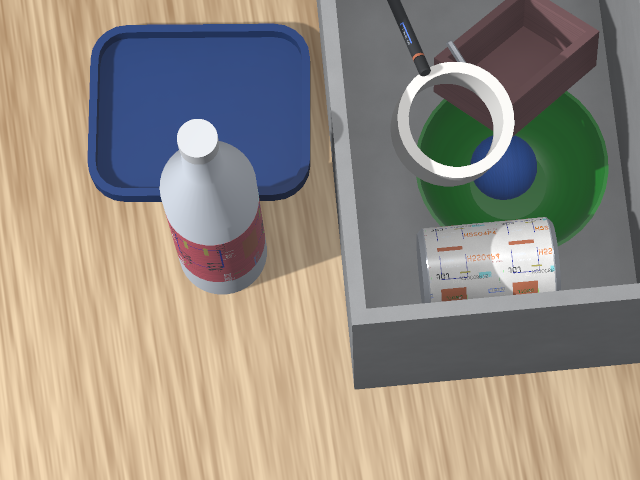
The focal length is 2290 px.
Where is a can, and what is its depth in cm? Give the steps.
Pixel: (488, 260)
Endpoints: (418, 266), (558, 253)
Size in pixels = √((558 − 418)² + (266 − 253)²) = 141 px
True size ≈ 11.2 cm
Distance from the camera = focal length × true size ÷ size in pixels = 2290 × 11.2 ÷ 141 = 181.9 cm
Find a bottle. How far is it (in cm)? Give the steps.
Pixel: (213, 211)
Endpoints: (166, 214), (258, 198)
Size in pixels = √((258 − 166)² + (214 − 198)²) = 93 px
True size ≈ 7.2 cm
Distance from the camera = focal length × true size ÷ size in pixels = 2290 × 7.2 ÷ 93 = 177.3 cm
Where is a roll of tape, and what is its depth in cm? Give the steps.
Pixel: (481, 89)
Endpoints: (407, 168), (496, 79)
Size in pixels = √((496 − 407)² + (168 − 79)²) = 126 px
True size ≈ 10.1 cm
Distance from the camera = focal length × true size ÷ size in pixels = 2290 × 10.1 ÷ 126 = 183.6 cm
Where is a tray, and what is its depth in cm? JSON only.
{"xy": [523, 57], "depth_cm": 195.5}
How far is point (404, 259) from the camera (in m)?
1.962
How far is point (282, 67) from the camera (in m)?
2.014
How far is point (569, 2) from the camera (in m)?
2.025
